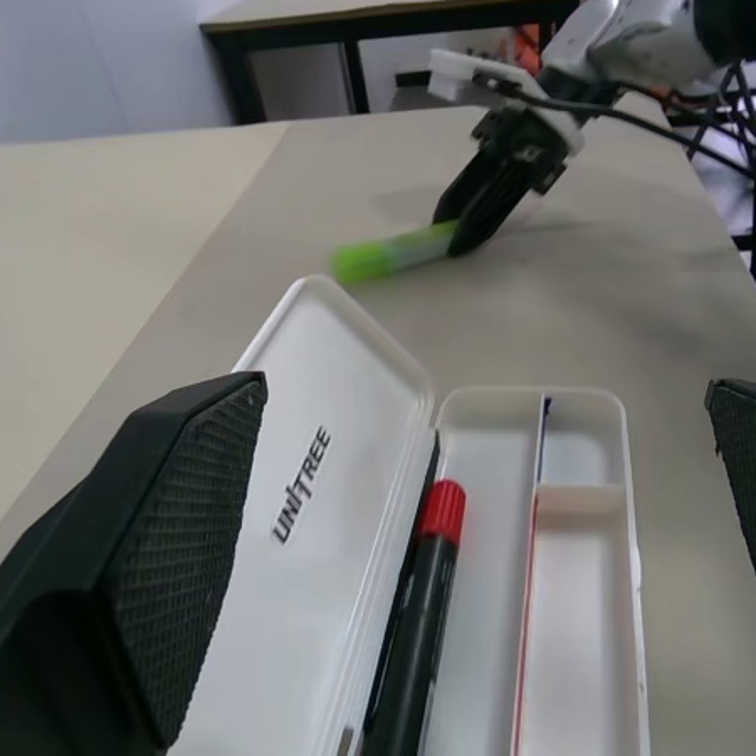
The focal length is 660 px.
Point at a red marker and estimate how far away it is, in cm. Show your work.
Location: (432, 541)
Endpoints: (395, 615), (445, 625)
Span in pixels = √((445 − 395)² + (625 − 615)²) = 51 px
Physical span ≈ 1.8 cm
Depth = focal length × physical span / span in pixels = 660 × 1.8 / 51 = 23.3 cm
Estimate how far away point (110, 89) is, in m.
0.874
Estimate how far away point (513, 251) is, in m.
0.460
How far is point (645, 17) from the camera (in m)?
0.369
